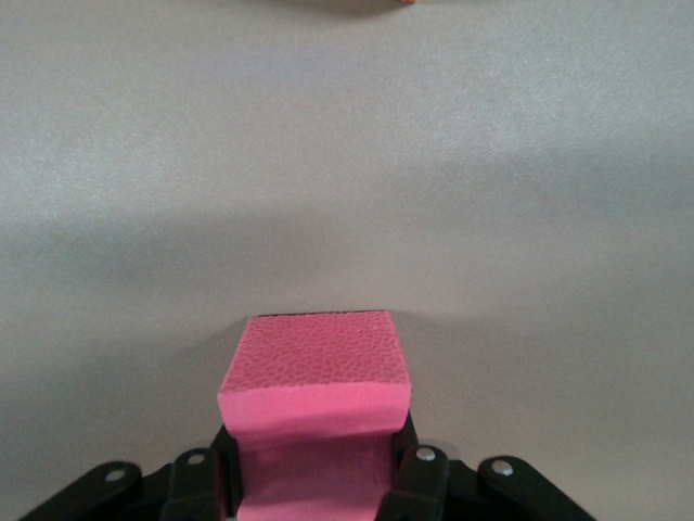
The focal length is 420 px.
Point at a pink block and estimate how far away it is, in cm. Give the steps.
Position in the image: (315, 391)
Edge pixels: (222, 416), (406, 416)
Apparent span = 406 - 222 = 184 px
Physical span ≈ 5.4 cm
Distance from the camera = focal length * physical span / apparent span = 420 * 5.4 / 184 = 12.3 cm
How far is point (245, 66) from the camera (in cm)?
16.5
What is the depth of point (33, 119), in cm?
16.7
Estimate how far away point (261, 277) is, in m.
0.18
